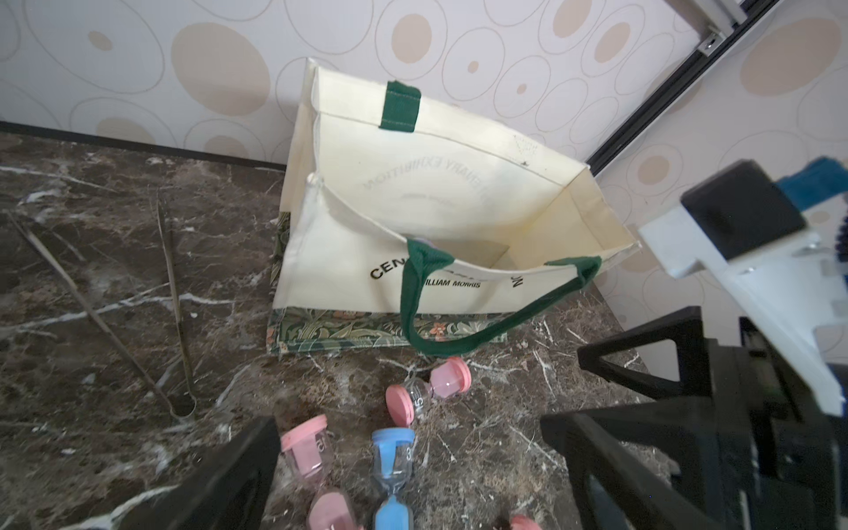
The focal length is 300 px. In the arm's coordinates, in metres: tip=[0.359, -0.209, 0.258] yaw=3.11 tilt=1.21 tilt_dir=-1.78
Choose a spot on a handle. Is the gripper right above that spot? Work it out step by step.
Handle: at (428, 258)
Spot straight below the gripper: (300, 496)
Error right in the image ≈ 0.021 m
Error up in the image ≈ 0.101 m
Image right, in the arm's axes = (cos(yaw), sin(yaw)) = (cos(3.11), sin(3.11)) = (-1.000, 0.032)
Image up, in the arm's axes = (-sin(yaw), cos(yaw)) = (-0.032, -1.000)
Move = error right × image right + error up × image up = 0.021 × (-1.000, 0.032) + 0.101 × (-0.032, -1.000) = (-0.024, -0.100) m
Goal = tip + move = (0.359, -0.209) + (-0.024, -0.100) = (0.335, -0.309) m
Distance to move = √((-0.024)² + (-0.100)²) = 0.103 m
Lined up (within 0.02 m)? 0.103 ≥ 0.02, so no
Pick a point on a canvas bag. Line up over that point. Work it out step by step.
Canvas bag: at (445, 217)
Spot straight below the gripper: (300, 496)
Error right in the image ≈ 0.103 m
Error up in the image ≈ 0.284 m
Image right, in the arm's axes = (cos(yaw), sin(yaw)) = (cos(3.11), sin(3.11)) = (-1.000, 0.032)
Image up, in the arm's axes = (-sin(yaw), cos(yaw)) = (-0.032, -1.000)
Move = error right × image right + error up × image up = 0.103 × (-1.000, 0.032) + 0.284 × (-0.032, -1.000) = (-0.112, -0.281) m
Goal = tip + move = (0.359, -0.209) + (-0.112, -0.281) = (0.247, -0.490) m
Distance to move = √((-0.112)² + (-0.281)²) = 0.302 m
Lined up already (within 0.02 m)? 0.302 ≥ 0.02, so no
